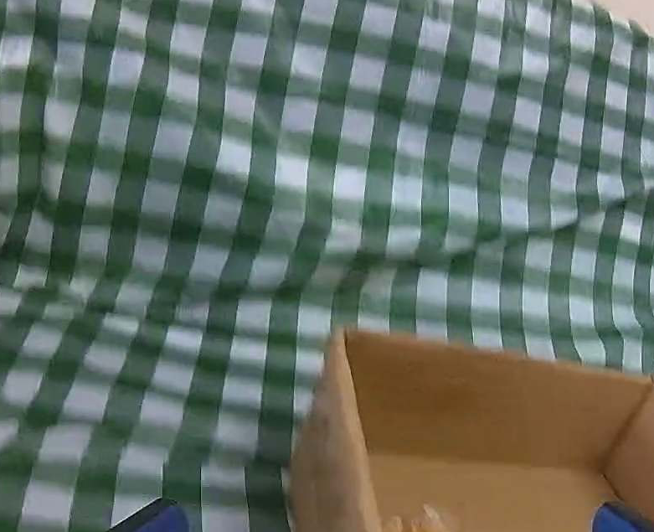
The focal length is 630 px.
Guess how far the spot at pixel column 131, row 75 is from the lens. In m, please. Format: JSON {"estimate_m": 0.540}
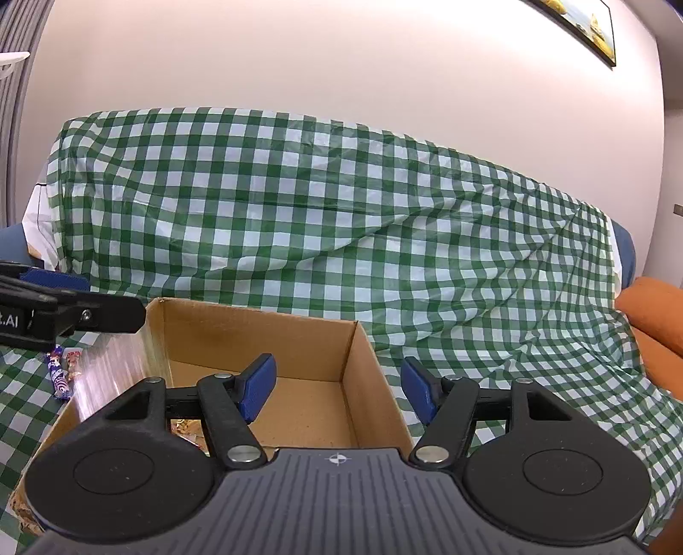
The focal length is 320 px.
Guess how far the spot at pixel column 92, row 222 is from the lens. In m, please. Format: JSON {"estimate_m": 0.529}
